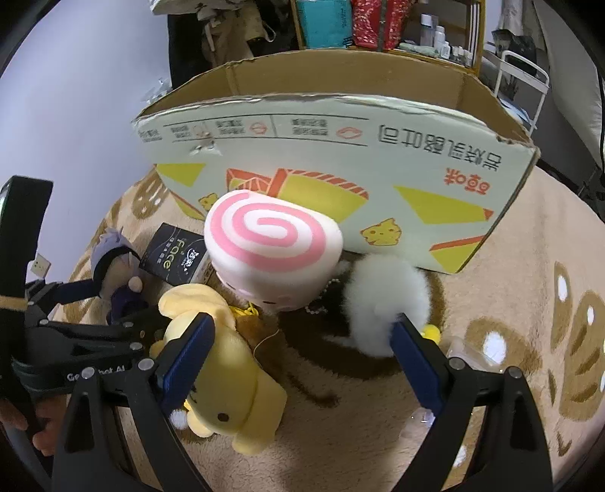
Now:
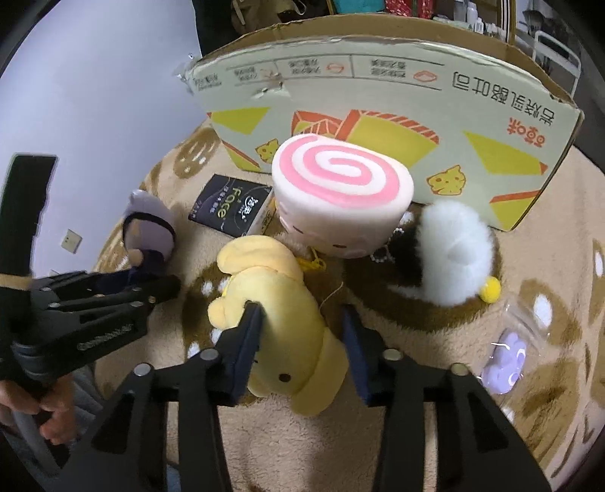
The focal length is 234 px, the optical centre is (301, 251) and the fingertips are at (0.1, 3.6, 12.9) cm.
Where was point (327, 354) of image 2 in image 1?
[262, 396]
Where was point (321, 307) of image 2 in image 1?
[255, 352]
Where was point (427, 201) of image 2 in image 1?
[364, 251]
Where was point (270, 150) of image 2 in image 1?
[211, 203]
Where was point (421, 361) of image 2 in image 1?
[357, 407]
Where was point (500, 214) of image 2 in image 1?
[442, 260]
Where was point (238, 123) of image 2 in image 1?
[180, 176]
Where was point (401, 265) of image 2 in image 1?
[335, 315]
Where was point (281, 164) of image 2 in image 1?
[212, 225]
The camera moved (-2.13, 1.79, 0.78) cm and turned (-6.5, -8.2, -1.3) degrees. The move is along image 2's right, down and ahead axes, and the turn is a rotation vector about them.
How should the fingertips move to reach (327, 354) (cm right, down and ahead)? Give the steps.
Match in image 1: (262, 396)
Lens distortion: too large to triangulate
Depth by eye: about 11.0 cm
Right of the camera: about 1.3 cm
Down from the camera: about 5.2 cm
Offset = (right, down, depth) - fingertips = (1.3, 5.2, 11.0) - (0.1, 3.6, 12.9) = (1.2, 1.6, -1.9) cm
Between the fingers? maybe
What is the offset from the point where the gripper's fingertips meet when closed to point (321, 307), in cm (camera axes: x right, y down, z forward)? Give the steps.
Match in image 1: (255, 352)
Lens distortion: too large to triangulate
Depth by eye: about 14.7 cm
Right of the camera = (x - centre x) * depth / focal length = (321 - 301) * 14.7 / 234 = 1.3 cm
Down from the camera = (y - centre y) * depth / focal length = (307 - 251) * 14.7 / 234 = 3.5 cm
Offset = (right, down, depth) - fingertips = (1.3, 3.5, 14.7) - (0.1, 3.6, 12.9) = (1.2, -0.1, 1.8) cm
Between the fingers? no
